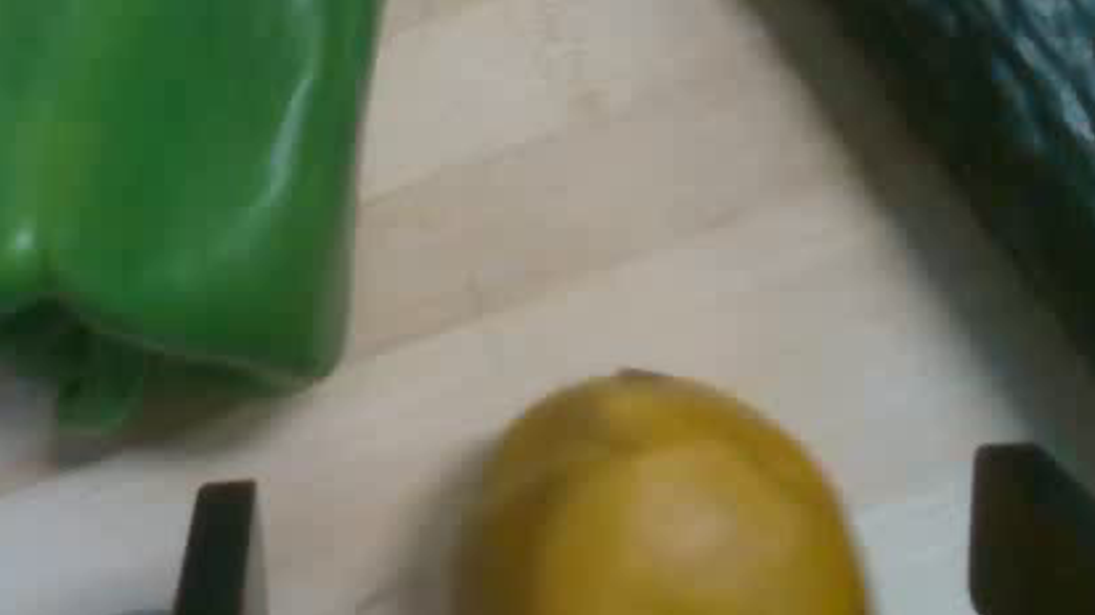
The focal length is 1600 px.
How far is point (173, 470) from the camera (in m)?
0.246
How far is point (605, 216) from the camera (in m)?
0.249
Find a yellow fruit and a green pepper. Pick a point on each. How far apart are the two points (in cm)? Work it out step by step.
Yellow fruit: pixel (674, 579), depth: about 18.5 cm
Green pepper: pixel (125, 88), depth: about 19.6 cm
Offset in the image plane: about 8.6 cm
Depth offset = 19.6 - 18.5 = 1.1 cm
Distance = sqrt(offset in the image plane^2 + depth offset^2) = sqrt(8.6^2 + 1.1^2) = 8.7 cm
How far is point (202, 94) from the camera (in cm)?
19.5
